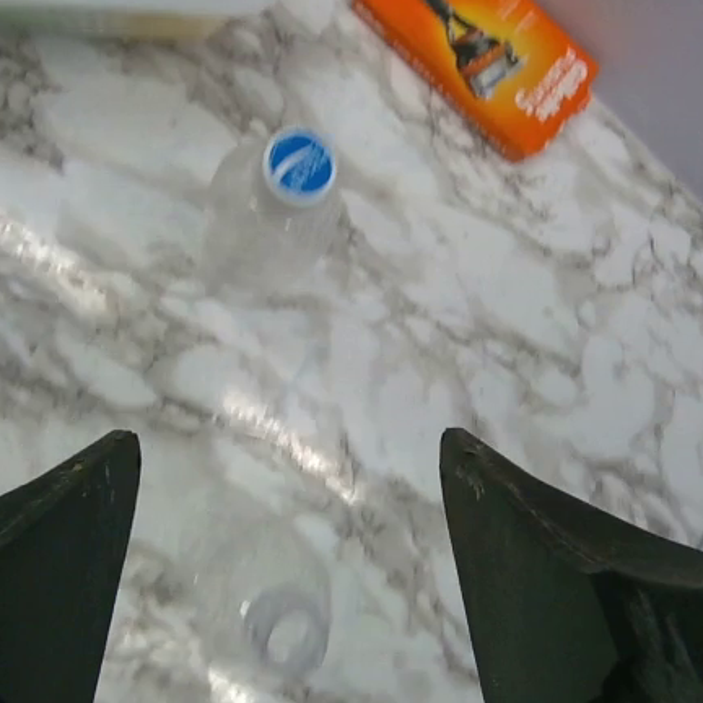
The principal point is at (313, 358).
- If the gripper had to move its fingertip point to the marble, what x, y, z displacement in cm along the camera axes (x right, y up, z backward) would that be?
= (-19.6, 5.3, -26.1)
